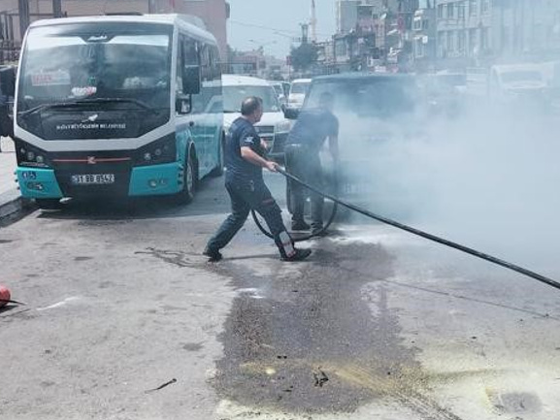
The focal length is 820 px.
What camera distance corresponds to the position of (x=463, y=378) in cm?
478

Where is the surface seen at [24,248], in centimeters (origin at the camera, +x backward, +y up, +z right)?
(-901, -41, -270)

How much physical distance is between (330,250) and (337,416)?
4.02 meters

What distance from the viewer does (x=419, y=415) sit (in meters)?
4.30

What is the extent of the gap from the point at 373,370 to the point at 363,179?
5.07m

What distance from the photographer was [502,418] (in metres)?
4.21

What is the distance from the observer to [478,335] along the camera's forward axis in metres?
5.54

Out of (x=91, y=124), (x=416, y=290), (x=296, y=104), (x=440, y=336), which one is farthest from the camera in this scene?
(x=296, y=104)

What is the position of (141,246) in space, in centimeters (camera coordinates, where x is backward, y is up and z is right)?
(-892, -39, -147)

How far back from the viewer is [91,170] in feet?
34.8

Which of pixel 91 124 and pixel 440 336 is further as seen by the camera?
pixel 91 124

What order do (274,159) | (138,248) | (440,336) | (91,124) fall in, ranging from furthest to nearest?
(274,159) → (91,124) → (138,248) → (440,336)

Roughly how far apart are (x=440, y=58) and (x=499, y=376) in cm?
6861

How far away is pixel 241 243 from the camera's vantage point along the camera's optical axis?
8.94 m

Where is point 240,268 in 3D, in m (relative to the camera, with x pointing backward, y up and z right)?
(-7.78, -0.55, -0.36)

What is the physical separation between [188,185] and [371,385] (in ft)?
23.8

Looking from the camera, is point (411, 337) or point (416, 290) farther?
point (416, 290)

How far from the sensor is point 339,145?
983cm

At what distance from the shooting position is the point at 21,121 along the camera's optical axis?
10.8 m

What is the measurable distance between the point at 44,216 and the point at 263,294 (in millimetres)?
5166

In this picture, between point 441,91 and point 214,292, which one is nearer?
point 214,292

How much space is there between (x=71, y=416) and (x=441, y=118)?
32.6 feet

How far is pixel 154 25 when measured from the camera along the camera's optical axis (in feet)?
37.1
